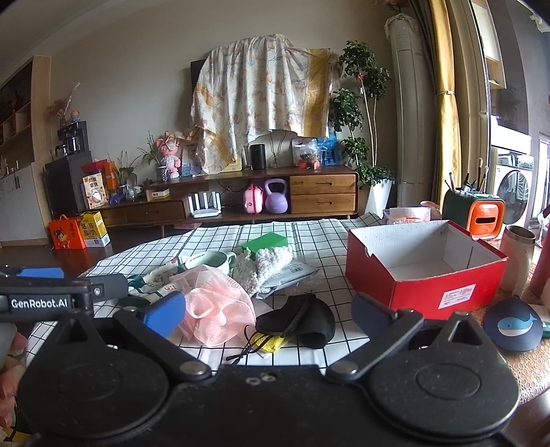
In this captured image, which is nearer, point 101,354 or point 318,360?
point 101,354

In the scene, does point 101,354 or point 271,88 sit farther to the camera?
point 271,88

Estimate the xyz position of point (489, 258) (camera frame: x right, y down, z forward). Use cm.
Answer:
(41.4, 4.8, 35.0)

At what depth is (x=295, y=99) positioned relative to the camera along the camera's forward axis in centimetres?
174.5

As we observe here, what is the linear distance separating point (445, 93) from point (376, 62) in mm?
682

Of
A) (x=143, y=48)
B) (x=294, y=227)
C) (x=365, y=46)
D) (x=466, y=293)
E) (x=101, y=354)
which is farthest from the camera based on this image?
(x=143, y=48)

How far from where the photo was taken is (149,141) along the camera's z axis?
1995 mm

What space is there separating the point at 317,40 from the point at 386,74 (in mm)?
626

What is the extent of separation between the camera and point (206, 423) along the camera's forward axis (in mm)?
43

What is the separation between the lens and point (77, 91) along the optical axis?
5.822 feet

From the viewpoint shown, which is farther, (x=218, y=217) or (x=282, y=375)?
(x=218, y=217)

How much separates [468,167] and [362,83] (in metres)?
0.964

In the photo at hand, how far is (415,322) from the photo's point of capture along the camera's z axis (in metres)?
0.080

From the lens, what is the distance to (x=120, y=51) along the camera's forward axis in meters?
1.661

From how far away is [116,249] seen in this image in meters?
1.858

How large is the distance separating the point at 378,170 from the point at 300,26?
1336 mm

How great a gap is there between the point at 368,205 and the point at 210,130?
1.318 meters

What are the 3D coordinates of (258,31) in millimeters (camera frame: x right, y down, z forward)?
(-94, -1635, 1596)

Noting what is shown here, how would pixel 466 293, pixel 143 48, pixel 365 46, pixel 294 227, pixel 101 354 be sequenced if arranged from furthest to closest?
pixel 143 48
pixel 365 46
pixel 294 227
pixel 466 293
pixel 101 354

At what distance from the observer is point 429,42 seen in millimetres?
1146

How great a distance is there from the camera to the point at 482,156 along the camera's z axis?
1.229 m

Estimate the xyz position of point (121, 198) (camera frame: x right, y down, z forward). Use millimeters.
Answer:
(-1330, -314, 1996)

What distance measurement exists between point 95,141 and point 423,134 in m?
2.890
